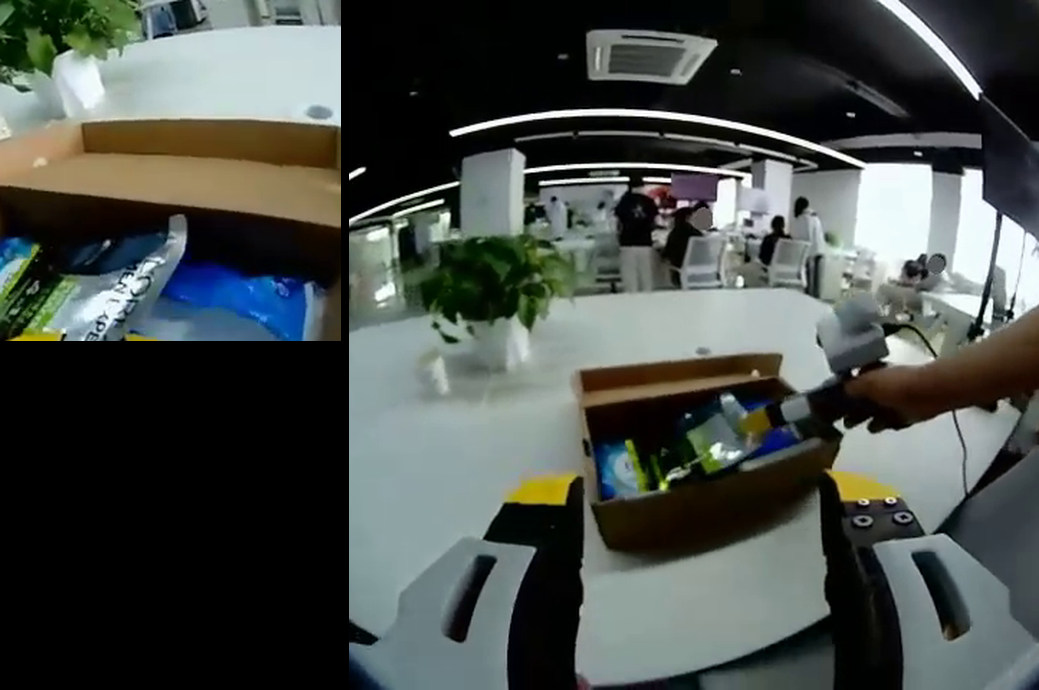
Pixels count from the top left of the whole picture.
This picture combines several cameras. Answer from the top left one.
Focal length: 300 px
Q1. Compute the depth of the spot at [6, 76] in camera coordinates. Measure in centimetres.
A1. About 50.4 cm.

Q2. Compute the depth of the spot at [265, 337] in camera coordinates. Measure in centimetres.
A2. About 11.1 cm.

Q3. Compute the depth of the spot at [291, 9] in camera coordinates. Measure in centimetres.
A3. About 244.9 cm.

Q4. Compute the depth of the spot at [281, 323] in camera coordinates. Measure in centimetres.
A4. About 11.2 cm.

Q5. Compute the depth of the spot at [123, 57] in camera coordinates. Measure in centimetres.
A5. About 91.0 cm.

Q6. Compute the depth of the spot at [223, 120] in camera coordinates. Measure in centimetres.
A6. About 29.0 cm.

